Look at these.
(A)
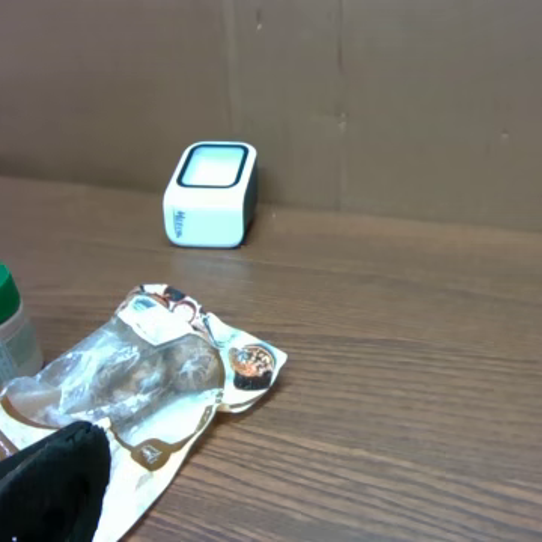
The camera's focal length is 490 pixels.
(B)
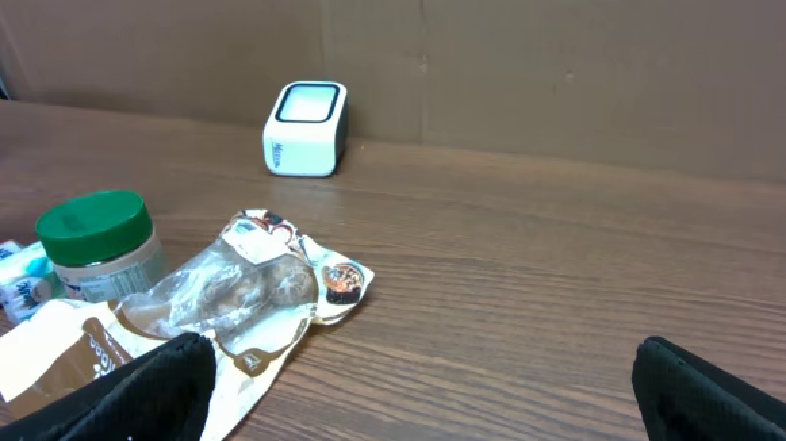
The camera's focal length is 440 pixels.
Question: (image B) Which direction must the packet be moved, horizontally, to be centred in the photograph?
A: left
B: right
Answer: B

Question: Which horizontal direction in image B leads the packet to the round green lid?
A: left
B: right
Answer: A

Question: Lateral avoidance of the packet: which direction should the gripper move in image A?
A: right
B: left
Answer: A

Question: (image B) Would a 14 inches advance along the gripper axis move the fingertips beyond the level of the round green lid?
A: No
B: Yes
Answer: B

